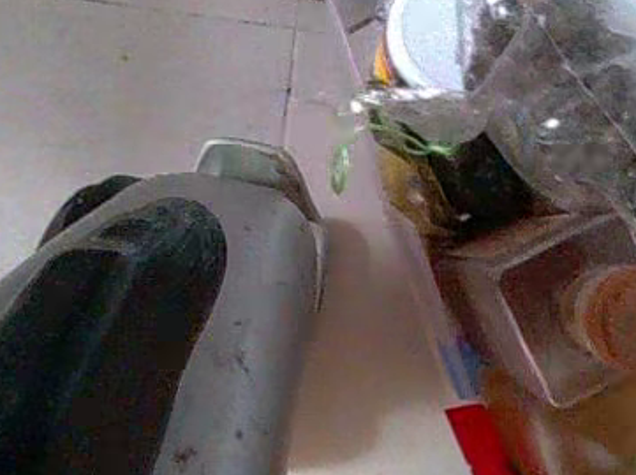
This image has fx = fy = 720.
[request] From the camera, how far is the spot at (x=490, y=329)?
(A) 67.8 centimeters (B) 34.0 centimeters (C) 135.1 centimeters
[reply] (B)
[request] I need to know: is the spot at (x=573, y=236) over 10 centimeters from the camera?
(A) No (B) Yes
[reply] (B)
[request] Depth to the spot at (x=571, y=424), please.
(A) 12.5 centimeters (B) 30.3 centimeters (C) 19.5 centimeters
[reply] (B)
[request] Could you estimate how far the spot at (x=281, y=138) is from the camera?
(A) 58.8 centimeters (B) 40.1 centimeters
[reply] (A)
